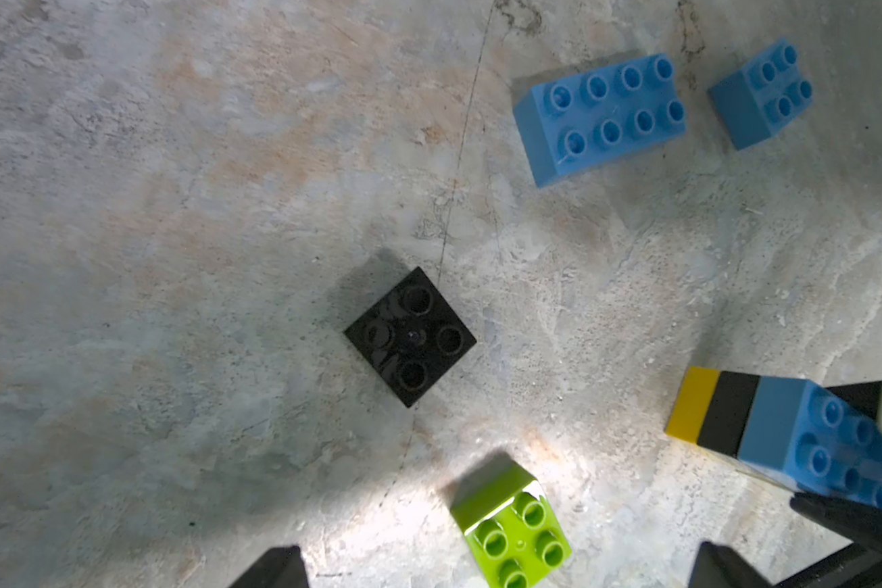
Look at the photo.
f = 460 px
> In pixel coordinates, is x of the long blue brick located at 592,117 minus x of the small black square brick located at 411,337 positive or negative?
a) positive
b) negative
a)
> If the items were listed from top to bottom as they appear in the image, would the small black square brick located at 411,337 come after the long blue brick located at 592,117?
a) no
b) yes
b)
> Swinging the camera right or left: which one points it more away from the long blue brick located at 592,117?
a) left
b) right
a)
